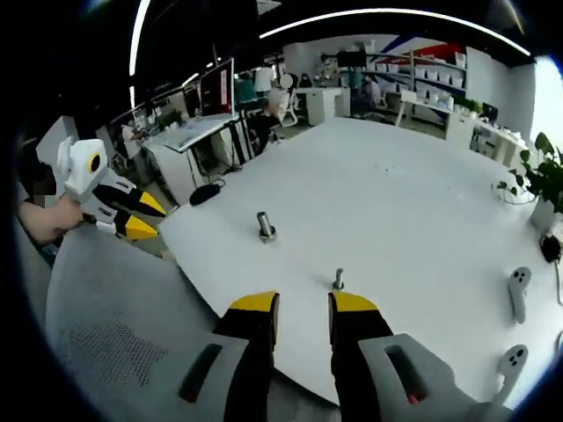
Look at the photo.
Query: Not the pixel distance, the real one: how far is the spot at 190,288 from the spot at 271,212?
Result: 26.2cm
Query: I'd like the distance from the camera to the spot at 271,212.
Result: 45.2cm
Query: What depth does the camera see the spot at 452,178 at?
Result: 45.8cm
